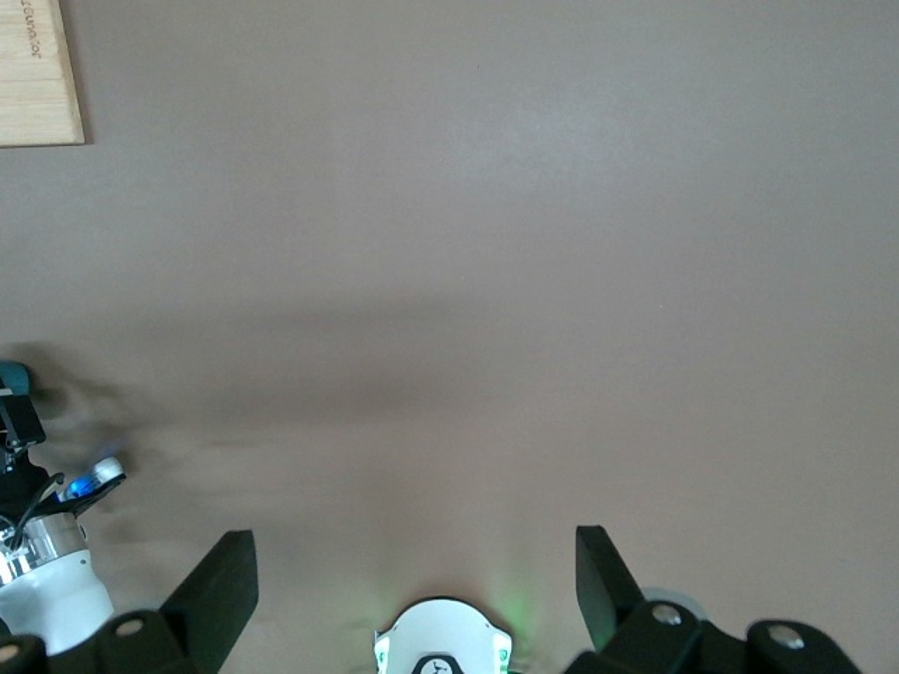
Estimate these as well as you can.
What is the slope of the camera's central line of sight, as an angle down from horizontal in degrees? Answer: 76 degrees
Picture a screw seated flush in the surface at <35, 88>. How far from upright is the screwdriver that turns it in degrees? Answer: 6 degrees
